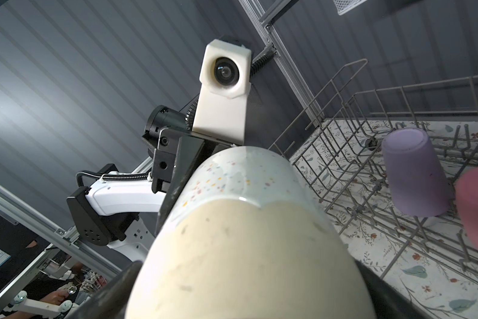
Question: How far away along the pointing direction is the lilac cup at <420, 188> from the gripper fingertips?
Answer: 19.8 centimeters.

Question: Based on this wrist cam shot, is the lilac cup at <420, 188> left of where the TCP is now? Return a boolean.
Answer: False

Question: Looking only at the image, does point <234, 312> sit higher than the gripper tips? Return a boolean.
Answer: False.

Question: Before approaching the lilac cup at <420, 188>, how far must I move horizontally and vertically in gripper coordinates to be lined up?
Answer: Right: 27.8 centimeters / down: 9.9 centimeters.

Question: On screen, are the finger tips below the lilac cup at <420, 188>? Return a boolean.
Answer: True.

